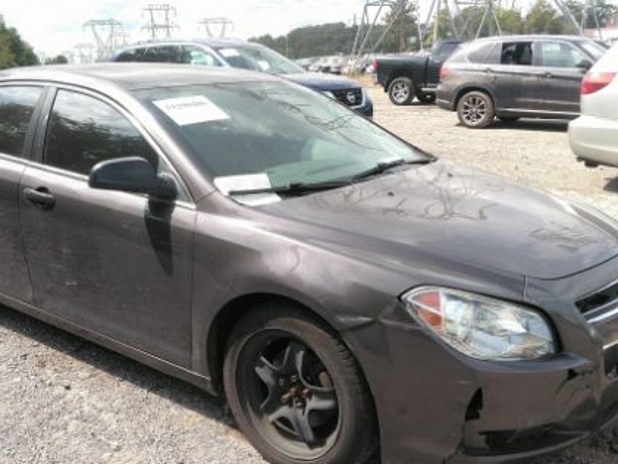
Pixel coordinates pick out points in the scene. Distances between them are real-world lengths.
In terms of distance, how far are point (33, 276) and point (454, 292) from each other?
2.27 meters

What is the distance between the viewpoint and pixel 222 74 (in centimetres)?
395

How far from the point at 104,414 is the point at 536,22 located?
3100 inches

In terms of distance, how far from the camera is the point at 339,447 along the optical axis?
2606 mm

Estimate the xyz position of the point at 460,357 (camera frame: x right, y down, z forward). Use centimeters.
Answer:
(49, 41, 233)

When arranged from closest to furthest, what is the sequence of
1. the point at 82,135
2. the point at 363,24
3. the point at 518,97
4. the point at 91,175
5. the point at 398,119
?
1. the point at 91,175
2. the point at 82,135
3. the point at 518,97
4. the point at 398,119
5. the point at 363,24

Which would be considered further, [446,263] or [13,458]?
[13,458]

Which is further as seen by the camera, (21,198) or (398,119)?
(398,119)

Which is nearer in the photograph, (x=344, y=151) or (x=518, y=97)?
(x=344, y=151)

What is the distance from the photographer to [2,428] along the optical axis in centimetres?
315

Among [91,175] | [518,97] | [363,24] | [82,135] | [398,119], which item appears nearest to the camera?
[91,175]

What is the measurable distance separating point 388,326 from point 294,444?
738 mm

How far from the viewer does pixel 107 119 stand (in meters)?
3.32

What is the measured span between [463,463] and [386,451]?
0.27 metres

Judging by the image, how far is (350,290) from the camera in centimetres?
246

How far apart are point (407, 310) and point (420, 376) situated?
0.23 meters

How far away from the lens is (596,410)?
8.29 ft

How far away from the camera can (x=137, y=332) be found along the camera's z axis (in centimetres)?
317

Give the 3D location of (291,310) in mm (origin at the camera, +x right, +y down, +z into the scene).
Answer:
(-67, 296, 2637)

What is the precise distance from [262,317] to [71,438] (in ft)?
3.67

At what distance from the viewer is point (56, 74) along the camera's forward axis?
12.2 feet

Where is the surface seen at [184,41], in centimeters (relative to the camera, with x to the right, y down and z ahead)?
(-208, -317, 1158)

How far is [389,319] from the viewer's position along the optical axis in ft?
7.87
